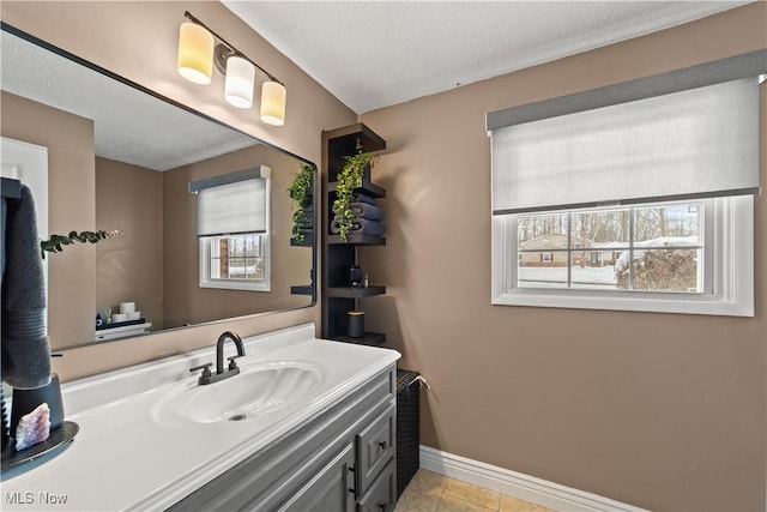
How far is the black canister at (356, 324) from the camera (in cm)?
192.8
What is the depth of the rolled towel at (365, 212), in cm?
180.4
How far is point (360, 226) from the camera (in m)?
1.812
